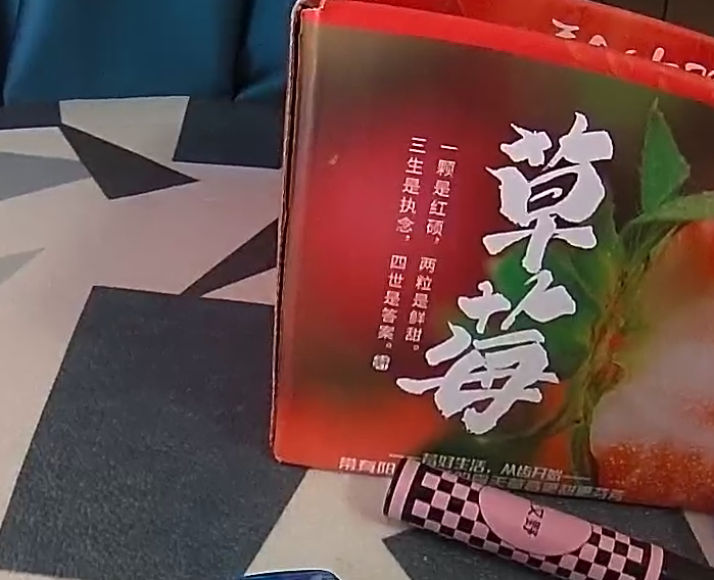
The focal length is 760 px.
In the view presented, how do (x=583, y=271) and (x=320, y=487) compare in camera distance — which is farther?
(x=320, y=487)

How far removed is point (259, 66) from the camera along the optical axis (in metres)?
0.522

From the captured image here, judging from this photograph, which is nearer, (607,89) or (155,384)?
(607,89)

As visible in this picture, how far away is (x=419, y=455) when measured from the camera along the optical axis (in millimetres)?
212

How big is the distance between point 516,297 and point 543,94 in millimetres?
52

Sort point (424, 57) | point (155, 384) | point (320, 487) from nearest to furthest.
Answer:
point (424, 57)
point (320, 487)
point (155, 384)

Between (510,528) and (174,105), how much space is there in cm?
41.5

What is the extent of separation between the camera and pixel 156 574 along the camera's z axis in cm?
17.3

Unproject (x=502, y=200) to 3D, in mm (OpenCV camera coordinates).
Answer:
(34, -21, 176)

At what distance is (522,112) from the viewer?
6.57 inches

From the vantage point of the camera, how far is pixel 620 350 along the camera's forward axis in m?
0.194

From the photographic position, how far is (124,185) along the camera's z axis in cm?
39.0

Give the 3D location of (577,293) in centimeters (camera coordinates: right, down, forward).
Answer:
(5.5, -0.1, 18.7)

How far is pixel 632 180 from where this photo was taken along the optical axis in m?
0.173

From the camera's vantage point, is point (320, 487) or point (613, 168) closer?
point (613, 168)

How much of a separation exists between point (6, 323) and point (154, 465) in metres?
0.098

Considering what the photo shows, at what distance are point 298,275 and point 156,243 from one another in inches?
6.52

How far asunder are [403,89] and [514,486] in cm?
11.9

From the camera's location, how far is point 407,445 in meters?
0.210

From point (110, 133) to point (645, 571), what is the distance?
401 mm

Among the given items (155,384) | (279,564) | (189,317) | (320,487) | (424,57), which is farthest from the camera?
(189,317)

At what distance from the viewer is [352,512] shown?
203mm

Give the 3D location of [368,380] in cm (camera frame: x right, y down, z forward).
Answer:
(0.3, 2.4, 20.0)
